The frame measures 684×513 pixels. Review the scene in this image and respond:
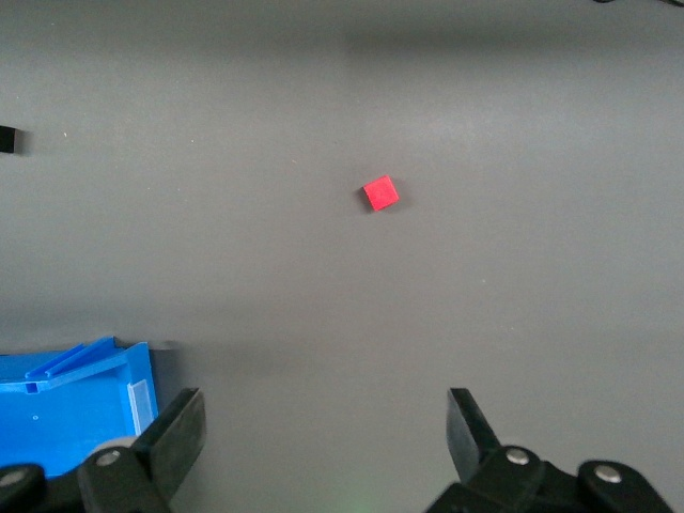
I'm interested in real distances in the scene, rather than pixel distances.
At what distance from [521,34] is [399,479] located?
2.203 feet

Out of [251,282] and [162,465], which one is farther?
[251,282]

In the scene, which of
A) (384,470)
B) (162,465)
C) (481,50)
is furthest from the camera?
(384,470)

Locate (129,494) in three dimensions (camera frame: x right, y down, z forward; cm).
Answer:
(-4.5, 5.0, 8.6)

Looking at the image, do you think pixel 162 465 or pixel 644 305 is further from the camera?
pixel 644 305

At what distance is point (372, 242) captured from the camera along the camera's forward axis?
0.59 m

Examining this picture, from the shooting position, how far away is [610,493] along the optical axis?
0.292 ft

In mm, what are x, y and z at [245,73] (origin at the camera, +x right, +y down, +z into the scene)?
(-133, -247, 549)

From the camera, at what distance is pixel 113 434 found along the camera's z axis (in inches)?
25.18

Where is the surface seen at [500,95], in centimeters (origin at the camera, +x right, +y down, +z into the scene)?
(20.7, -21.6, 54.7)

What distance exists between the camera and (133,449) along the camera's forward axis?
116mm

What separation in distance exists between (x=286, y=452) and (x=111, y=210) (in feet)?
1.49

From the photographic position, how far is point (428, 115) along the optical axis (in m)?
0.55

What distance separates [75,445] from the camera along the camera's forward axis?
64.5 cm

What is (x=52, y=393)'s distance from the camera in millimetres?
630

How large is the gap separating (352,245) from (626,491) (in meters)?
0.51

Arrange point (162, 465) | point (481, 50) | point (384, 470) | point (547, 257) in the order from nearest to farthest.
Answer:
point (162, 465) → point (481, 50) → point (547, 257) → point (384, 470)

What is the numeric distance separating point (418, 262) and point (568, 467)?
41.3 centimetres

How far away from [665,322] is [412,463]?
17.09 inches

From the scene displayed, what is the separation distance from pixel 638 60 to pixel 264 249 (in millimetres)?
559

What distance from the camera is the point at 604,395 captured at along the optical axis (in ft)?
2.05

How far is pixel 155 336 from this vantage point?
62.2 cm

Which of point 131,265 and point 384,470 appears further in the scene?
point 384,470
